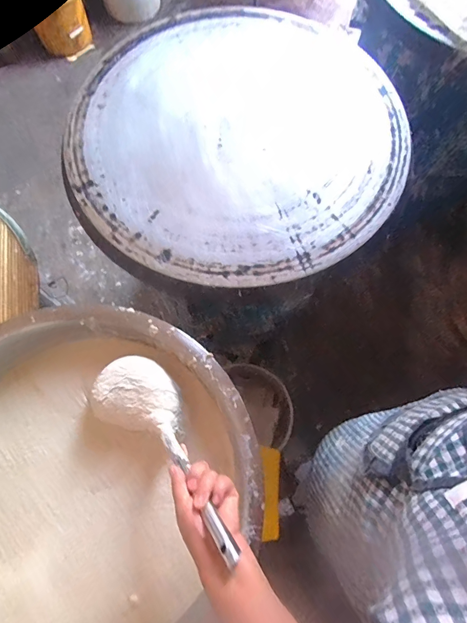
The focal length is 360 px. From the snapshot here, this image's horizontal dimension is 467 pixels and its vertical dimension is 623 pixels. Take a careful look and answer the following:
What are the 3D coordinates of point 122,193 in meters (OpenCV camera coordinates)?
(-0.192, -0.205, 0.631)

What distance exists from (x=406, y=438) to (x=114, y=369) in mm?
428

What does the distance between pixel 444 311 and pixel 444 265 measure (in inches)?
7.76

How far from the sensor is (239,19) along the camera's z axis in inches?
30.25

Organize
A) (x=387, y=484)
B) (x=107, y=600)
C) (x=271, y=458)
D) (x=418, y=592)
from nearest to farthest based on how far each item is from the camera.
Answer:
1. (x=418, y=592)
2. (x=387, y=484)
3. (x=107, y=600)
4. (x=271, y=458)

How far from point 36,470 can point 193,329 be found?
2.272ft

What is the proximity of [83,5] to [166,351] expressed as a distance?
1826 mm

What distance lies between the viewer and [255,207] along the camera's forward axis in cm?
61.6

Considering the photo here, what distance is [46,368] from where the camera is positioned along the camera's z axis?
647mm

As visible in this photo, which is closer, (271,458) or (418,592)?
(418,592)

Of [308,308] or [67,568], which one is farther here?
[308,308]

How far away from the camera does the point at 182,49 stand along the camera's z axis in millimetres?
750

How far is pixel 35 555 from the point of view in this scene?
0.565 m

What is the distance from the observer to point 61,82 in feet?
5.544

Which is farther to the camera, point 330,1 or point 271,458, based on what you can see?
point 330,1

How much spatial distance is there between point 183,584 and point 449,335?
1197 mm

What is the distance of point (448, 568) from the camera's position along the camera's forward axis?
0.175 meters

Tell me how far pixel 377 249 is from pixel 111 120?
1.058 m

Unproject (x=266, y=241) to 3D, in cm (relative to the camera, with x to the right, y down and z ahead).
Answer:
(5.5, -11.7, 60.6)

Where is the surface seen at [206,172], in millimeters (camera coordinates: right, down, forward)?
(-48, -242, 635)

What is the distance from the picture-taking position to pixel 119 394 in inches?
22.54

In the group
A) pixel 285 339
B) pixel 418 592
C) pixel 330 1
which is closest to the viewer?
pixel 418 592

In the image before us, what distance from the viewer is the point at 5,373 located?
25.34 inches
